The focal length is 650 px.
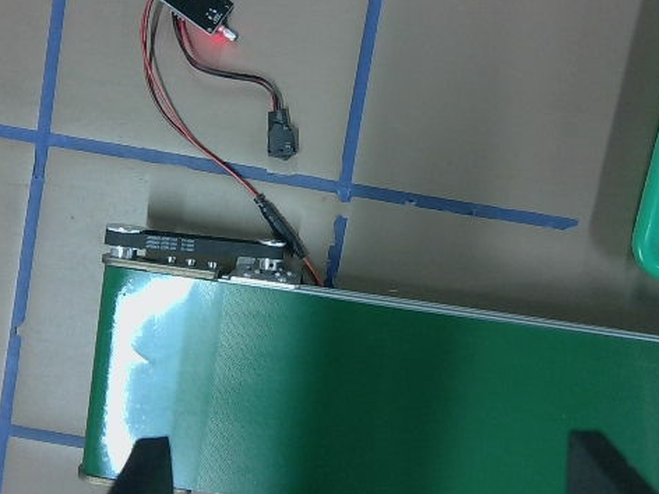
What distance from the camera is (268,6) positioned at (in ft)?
1.613

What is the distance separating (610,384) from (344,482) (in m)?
0.196

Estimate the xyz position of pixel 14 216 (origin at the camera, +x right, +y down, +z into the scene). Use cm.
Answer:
(-25.0, -2.4, 50.7)

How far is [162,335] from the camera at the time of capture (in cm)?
44.5

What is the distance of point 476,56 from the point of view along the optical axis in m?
0.500

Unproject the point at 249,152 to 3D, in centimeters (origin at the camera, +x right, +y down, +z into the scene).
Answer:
(-6.3, -7.4, 50.5)

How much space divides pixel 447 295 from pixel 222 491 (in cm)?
22.4

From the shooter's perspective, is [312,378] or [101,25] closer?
[312,378]

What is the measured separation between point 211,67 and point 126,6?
0.081 metres

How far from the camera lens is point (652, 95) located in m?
0.506

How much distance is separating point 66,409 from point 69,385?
0.020m

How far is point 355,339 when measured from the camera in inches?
17.61

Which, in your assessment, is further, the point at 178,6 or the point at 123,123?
the point at 123,123

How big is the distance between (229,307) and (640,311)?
328mm

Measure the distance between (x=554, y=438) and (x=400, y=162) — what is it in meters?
0.228

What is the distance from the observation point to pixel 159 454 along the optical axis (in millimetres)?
138

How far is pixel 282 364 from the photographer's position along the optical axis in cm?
44.9

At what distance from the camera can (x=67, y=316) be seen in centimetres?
51.8

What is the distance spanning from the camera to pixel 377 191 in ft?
1.675

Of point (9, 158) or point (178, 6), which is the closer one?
point (178, 6)

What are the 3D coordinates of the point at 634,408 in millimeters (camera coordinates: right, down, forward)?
(211, 111, 459)
